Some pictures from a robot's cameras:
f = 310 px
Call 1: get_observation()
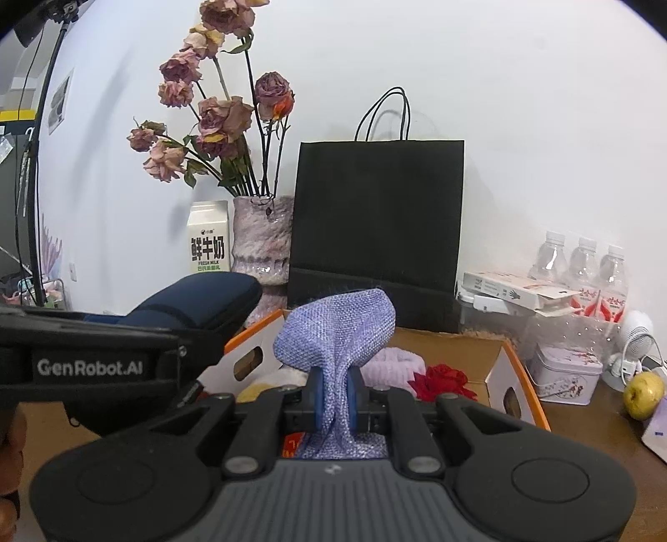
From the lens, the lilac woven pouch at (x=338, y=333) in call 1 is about 15.8 cm away.
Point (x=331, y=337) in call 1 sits 15.5 cm from the camera.
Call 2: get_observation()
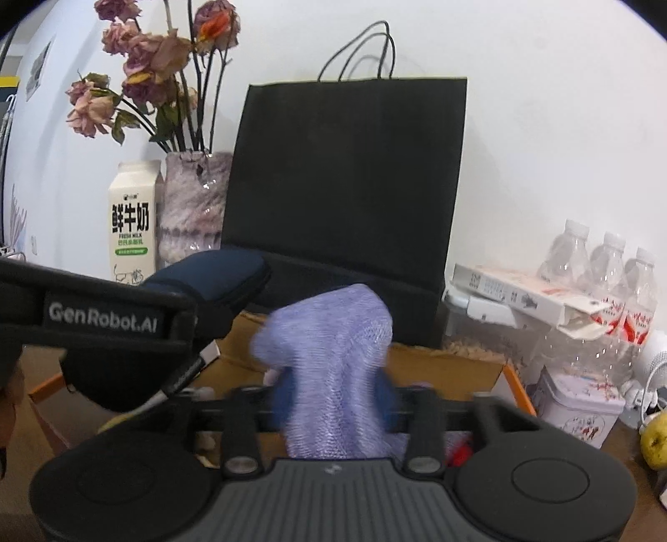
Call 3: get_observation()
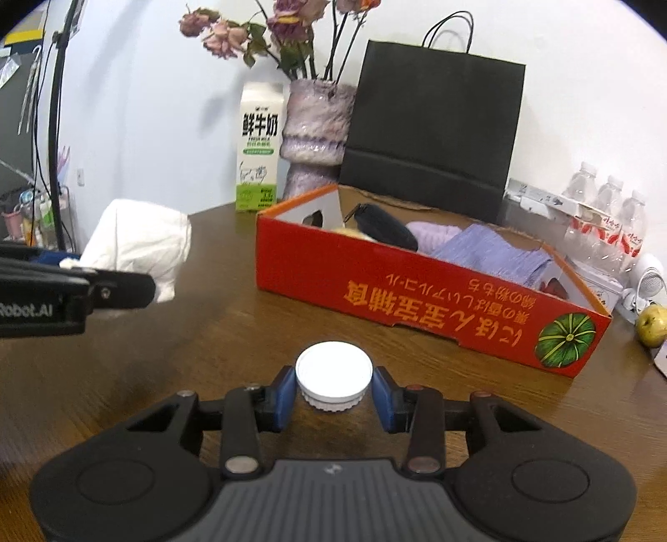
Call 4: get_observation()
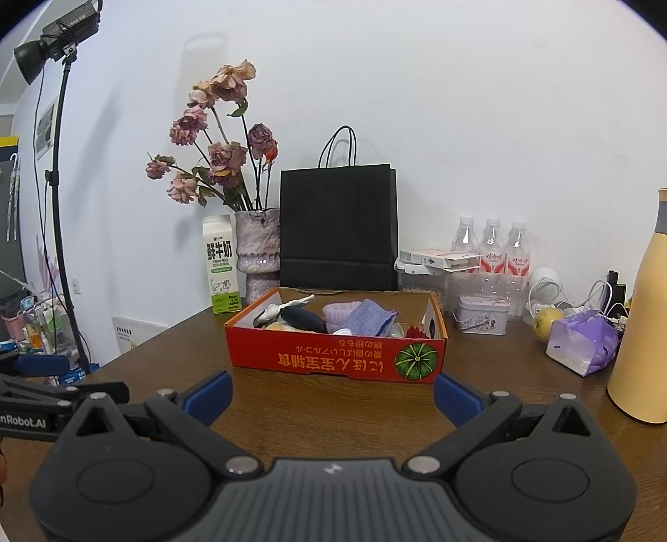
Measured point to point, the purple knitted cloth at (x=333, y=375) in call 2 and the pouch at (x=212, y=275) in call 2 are 8.7 cm apart.
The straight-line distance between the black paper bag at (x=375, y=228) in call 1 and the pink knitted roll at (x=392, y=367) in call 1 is 18.8 cm.
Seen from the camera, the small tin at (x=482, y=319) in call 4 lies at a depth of 55.4 cm.
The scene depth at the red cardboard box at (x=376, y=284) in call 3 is 24.1 cm.
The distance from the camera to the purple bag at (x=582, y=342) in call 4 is 37.7 cm.
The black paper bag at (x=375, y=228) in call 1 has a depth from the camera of 41.1 cm.
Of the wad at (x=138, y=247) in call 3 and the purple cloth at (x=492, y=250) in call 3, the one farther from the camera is the purple cloth.
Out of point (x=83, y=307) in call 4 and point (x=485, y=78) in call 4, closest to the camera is point (x=485, y=78) in call 4.
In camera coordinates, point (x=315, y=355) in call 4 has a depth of 43.1 cm.
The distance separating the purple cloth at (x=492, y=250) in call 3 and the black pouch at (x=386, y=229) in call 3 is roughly 11.4 cm.
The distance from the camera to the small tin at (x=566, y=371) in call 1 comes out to 31.6 cm.
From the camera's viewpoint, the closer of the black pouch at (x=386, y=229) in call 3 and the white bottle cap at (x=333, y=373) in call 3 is the white bottle cap.
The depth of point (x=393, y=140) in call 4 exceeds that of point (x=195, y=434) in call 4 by 56.8 cm.
